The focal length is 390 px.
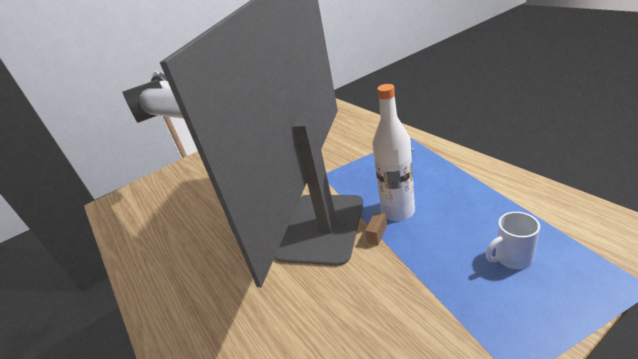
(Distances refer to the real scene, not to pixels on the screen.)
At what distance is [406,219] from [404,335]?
0.923ft

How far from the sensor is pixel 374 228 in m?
0.815

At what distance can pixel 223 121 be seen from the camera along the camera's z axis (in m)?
0.498

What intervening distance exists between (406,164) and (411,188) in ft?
0.234

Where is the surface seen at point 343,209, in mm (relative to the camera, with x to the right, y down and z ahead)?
(58, 69, 925)

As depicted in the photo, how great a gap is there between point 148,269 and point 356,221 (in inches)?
19.21

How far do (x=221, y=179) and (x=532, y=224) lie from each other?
0.551 meters

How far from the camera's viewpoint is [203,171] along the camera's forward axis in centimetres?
121.4

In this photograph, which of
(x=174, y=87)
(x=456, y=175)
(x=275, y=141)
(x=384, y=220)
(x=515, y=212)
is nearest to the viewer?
(x=174, y=87)

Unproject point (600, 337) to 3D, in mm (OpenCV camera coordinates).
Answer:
(422, 237, 590)

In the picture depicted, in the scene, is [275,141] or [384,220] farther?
[384,220]

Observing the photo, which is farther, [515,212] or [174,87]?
[515,212]

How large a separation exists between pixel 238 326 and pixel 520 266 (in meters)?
0.524

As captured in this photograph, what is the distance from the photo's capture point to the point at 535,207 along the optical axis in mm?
828

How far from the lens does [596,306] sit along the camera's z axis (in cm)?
62.9

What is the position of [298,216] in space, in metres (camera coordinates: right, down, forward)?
(-0.048, 0.089, 0.934)

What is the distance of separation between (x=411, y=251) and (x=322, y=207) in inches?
7.92

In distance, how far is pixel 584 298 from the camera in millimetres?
643

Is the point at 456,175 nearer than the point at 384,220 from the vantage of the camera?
No

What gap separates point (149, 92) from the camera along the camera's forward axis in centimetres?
90.7

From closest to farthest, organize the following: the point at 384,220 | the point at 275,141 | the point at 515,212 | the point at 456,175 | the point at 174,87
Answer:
the point at 174,87 < the point at 275,141 < the point at 515,212 < the point at 384,220 < the point at 456,175

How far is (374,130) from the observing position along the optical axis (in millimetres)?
1214

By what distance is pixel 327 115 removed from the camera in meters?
0.946
